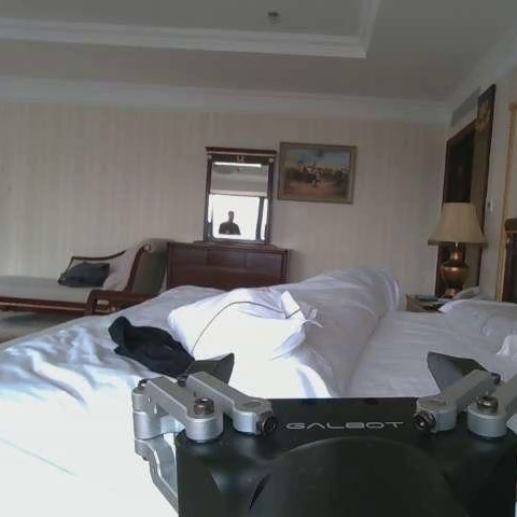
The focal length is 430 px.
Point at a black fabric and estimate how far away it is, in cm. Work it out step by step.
Location: (85, 274)
Endpoints: (63, 274), (108, 274)
Size in the image = 108 - 63 = 45 px
True size ~ 41.0 cm
Distance from the camera = focal length * true size / size in the image = 430 * 41.0 / 45 = 391.8 cm
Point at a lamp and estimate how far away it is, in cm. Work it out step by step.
Location: (459, 228)
Endpoints: (446, 204), (467, 276)
Size in the image = sqrt((467 - 446)**2 + (276 - 204)**2) = 75 px
True size ~ 56.2 cm
Distance from the camera = focal length * true size / size in the image = 430 * 56.2 / 75 = 322.2 cm
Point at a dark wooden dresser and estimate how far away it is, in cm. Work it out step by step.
Location: (205, 264)
Endpoints: (168, 264), (287, 266)
Size in the image = sqrt((287 - 168)**2 + (266 - 264)**2) = 119 px
True size ~ 114.0 cm
Distance from the camera = focal length * true size / size in the image = 430 * 114.0 / 119 = 411.9 cm
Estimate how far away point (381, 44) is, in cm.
322.8
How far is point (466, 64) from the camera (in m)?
3.487
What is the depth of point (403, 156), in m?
4.456
